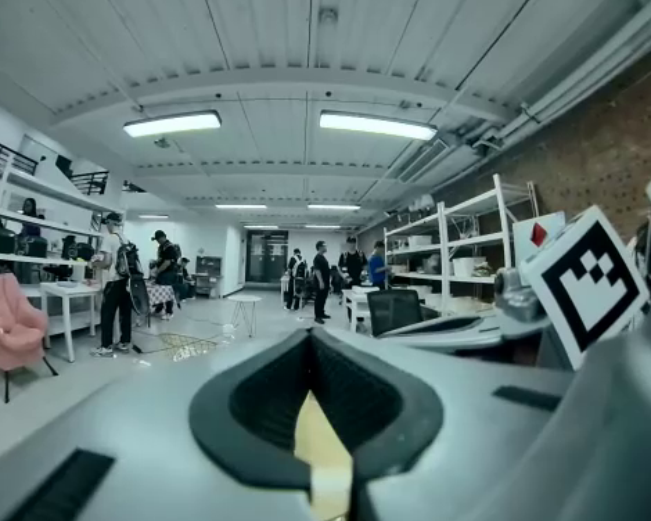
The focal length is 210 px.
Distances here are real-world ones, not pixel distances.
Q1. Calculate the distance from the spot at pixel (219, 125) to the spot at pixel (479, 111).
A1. 2.73 m

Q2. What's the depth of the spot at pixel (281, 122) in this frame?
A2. 2.21 m

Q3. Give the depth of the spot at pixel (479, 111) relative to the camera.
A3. 1.60 m

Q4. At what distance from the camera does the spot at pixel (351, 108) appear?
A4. 2.01 m

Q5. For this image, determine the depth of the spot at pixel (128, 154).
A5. 2.44 m

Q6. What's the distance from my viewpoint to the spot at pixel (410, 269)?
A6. 3.86 m

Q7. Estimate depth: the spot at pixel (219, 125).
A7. 1.66 m

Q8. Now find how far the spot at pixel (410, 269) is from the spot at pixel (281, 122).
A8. 3.29 m

